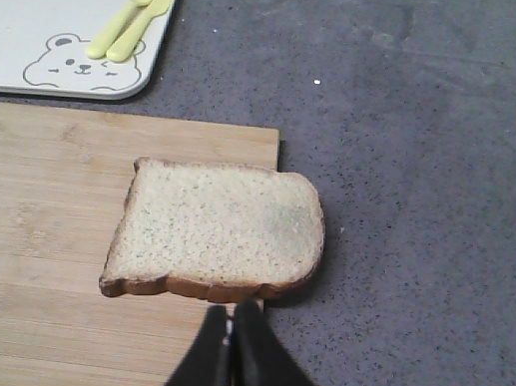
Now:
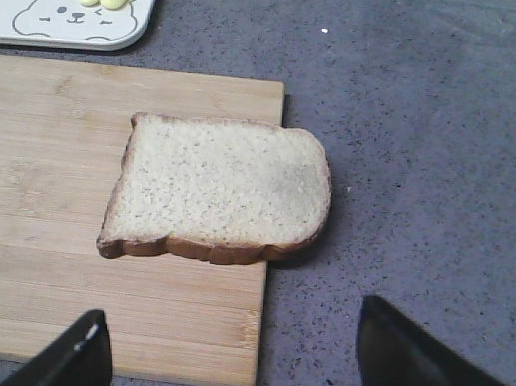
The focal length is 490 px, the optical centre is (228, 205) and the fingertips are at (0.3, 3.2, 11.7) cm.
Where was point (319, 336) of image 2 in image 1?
[314, 373]
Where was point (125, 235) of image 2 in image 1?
[126, 274]
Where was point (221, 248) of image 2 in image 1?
[218, 287]
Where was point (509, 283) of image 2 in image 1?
[497, 322]
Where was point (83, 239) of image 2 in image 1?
[86, 278]
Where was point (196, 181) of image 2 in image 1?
[195, 222]
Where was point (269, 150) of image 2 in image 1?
[265, 193]
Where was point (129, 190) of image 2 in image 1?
[131, 230]
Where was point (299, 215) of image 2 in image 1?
[294, 255]
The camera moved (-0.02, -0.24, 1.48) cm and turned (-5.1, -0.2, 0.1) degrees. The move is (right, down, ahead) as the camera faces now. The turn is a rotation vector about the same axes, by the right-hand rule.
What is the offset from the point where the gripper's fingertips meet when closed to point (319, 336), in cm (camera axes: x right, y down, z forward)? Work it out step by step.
Match in image 1: (314, 373)
Lens distortion: small
Without the rotation = (314, 373) rotated by (5.1, 0.2, -0.1) degrees = (314, 326)
Parallax in y = 326 − 336 = -10 px
Pixels from centre = 326 − 205 = 121 px
Depth = (focal length × move down − pixels from centre × move ahead) ÷ parallax = (490 × (-0.24) − 121 × 1.48) ÷ (-10) = (-117.6 − 179.08) ÷ (-10) = -296.68 ÷ (-10) = 29.7 cm
Right of the camera = (x − centre x) × depth ÷ focal length = (319 − 228) × 29.7 ÷ 490 = 5.5 cm
Down from the camera = (y − centre y) × depth ÷ focal length = (336 − 205) × 29.7 ÷ 490 = 7.9 cm
Offset = (right, down, depth) − fingertips = (5.5, 7.9, 29.7) − (0.3, 3.2, 11.7) = (5.2, 4.7, 18.0) cm
Between the fingers? no
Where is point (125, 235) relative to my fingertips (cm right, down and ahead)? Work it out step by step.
Match in image 1: (126, 274)
Lens distortion: small
Without the rotation = (126, 274) rotated by (5.1, 0.2, -0.1) degrees = (129, 230)
Parallax in y = 230 − 235 = -5 px, too small to triangulate
Estimated depth ≈ 29.1 cm
Right of the camera = (x − centre x) × depth ÷ focal length = (125 − 228) × 29.1 ÷ 490 = -6.1 cm
Down from the camera = (y − centre y) × depth ÷ focal length = (235 − 205) × 29.1 ÷ 490 = 1.8 cm
Offset = (right, down, depth) − fingertips = (-6.1, 1.8, 29.1) − (0.3, 3.2, 11.7) = (-6.4, -1.4, 17.4) cm
Between the fingers? no
